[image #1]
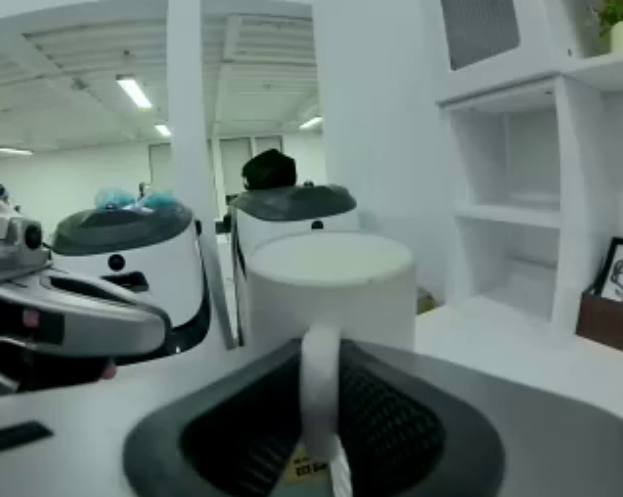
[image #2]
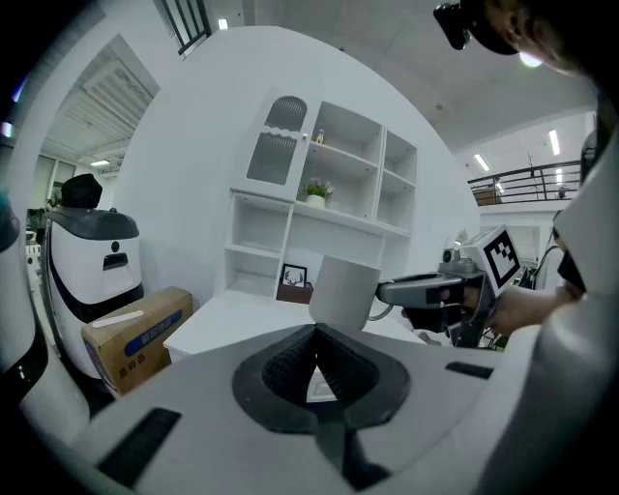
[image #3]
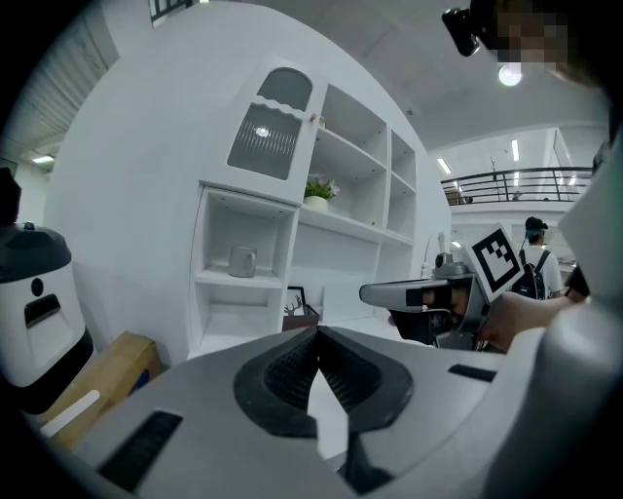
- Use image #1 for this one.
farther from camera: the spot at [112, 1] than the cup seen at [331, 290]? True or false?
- True
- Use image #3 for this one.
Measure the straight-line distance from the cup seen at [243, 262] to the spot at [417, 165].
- Just about 110 centimeters.
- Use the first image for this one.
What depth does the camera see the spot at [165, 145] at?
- 451 centimeters.
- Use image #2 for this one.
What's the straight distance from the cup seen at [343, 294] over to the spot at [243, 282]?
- Just about 81 centimeters.
